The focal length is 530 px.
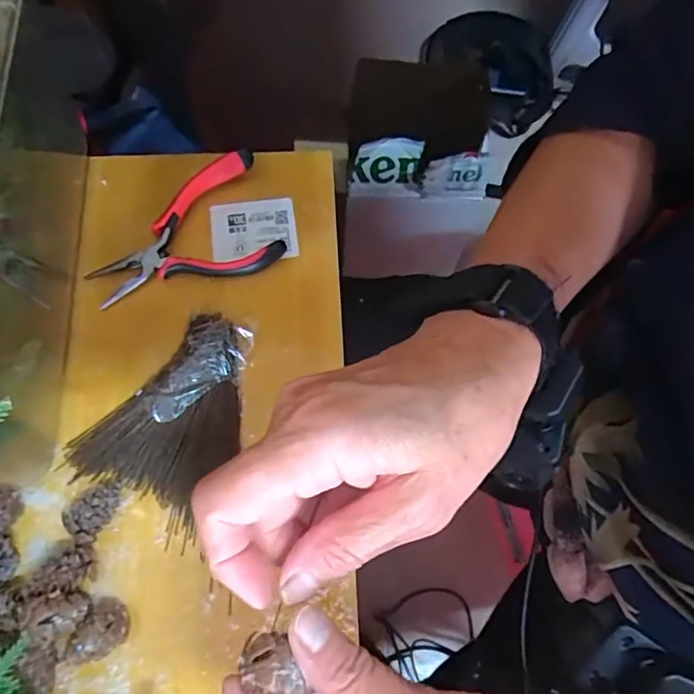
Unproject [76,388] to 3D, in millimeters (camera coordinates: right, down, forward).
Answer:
(-172, 27, 326)

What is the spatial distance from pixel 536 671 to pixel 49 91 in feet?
2.508

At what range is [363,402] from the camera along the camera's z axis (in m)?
0.174

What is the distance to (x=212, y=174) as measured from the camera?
0.378 meters

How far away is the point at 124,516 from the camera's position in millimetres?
298

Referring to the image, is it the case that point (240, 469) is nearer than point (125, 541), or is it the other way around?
point (240, 469)

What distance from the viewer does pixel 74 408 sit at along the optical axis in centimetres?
32.2

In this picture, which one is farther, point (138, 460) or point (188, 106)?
point (188, 106)

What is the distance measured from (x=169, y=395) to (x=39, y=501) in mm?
96

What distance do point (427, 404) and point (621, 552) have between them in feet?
0.615

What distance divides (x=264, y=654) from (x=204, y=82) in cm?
79.2

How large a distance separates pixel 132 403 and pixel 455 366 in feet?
0.696

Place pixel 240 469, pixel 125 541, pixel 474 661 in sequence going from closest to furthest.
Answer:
pixel 240 469
pixel 125 541
pixel 474 661

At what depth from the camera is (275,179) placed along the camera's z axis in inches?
15.63

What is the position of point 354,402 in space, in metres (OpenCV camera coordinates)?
(0.002, 0.018, 0.173)

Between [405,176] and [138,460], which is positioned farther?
[405,176]

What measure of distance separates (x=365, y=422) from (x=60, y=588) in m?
0.211

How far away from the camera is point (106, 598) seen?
0.924 ft

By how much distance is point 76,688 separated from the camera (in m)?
0.264

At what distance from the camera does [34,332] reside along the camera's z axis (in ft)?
1.073

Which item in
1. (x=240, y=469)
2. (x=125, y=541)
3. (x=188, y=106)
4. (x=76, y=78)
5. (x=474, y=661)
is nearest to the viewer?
(x=240, y=469)

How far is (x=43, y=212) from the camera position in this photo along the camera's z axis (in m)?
0.357

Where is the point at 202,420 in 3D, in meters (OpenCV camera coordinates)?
(-0.089, 0.045, 0.318)
